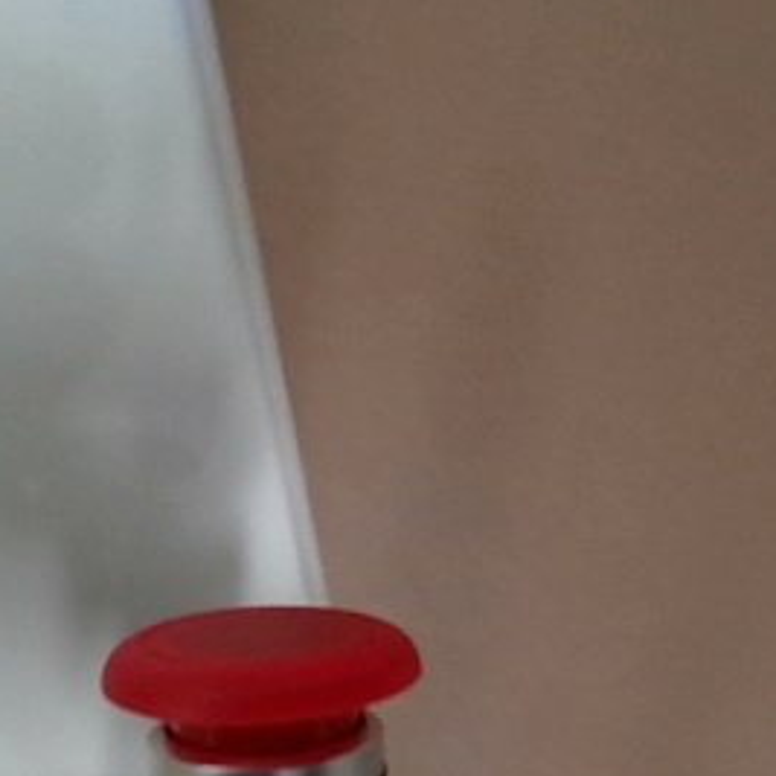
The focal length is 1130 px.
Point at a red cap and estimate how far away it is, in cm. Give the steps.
Pixel: (268, 684)
Edges: (103, 687), (405, 687)
Apparent size = 405 - 103 = 302 px
True size ≈ 3.8 cm
Depth = focal length · true size / apparent size = 1130 · 3.8 / 302 = 14.2 cm
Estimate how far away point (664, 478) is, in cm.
29.3
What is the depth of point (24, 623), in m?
0.24
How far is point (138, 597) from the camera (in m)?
0.25
